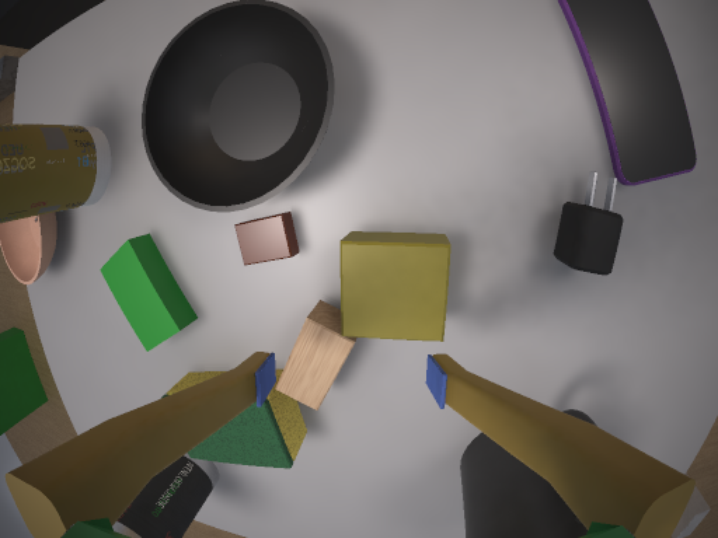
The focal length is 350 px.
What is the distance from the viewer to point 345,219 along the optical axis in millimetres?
192

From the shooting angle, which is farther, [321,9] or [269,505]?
[269,505]

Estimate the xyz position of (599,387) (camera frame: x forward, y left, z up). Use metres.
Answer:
(0.193, -0.168, -0.083)

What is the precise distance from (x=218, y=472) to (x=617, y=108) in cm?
41.4

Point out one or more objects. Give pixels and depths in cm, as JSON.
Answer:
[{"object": "sponge", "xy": [253, 429], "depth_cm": 19.2}, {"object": "charger", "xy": [589, 231], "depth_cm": 14.2}, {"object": "mug", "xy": [512, 495], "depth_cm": 14.9}, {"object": "bowl", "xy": [237, 105], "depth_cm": 18.0}, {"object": "block", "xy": [394, 285], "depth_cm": 16.2}]

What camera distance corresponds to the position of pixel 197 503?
0.747 feet

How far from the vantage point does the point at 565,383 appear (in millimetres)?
196

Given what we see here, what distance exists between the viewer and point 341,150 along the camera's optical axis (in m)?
0.182

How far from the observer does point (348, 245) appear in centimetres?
16.1

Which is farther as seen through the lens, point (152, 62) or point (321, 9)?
point (152, 62)

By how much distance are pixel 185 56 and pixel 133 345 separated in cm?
22.5

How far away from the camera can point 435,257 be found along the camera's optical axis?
156mm

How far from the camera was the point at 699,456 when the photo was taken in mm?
1036

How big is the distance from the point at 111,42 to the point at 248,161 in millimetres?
174

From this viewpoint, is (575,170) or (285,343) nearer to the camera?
(575,170)

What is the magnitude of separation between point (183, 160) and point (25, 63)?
29.3 cm

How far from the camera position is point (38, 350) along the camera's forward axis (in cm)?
155.1

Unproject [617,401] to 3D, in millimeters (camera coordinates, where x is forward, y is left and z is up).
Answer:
(193, -190, -97)
